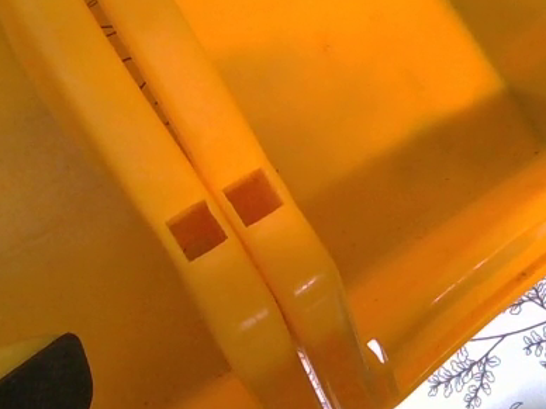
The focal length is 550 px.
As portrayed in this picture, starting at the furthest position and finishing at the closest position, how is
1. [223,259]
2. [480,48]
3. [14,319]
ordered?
[480,48] > [14,319] > [223,259]

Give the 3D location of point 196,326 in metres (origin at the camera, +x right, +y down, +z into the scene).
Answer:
(-0.020, 0.033, 0.155)

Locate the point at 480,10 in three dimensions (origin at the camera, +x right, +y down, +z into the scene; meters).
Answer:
(0.067, -0.063, 0.166)

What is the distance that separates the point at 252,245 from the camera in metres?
0.085

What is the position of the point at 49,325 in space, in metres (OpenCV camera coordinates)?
(-0.057, 0.031, 0.151)

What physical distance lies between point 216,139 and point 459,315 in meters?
0.073

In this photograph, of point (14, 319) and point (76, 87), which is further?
point (14, 319)

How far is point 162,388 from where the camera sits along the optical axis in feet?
0.499

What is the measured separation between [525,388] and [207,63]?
143mm

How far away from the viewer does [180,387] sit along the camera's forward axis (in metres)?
0.153

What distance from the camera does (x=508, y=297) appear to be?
0.426 ft

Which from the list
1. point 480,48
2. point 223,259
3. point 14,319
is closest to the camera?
point 223,259

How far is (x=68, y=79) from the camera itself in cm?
8.5

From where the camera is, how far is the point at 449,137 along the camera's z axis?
172mm

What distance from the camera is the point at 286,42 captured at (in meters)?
0.169

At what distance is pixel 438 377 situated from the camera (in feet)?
0.537

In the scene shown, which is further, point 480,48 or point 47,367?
point 480,48

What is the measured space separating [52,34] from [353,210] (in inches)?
4.00

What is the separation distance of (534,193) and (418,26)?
0.075m

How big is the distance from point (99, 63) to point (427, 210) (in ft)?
0.373

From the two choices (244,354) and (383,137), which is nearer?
(244,354)

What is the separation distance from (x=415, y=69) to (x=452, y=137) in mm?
25

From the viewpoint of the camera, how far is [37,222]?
0.506 feet
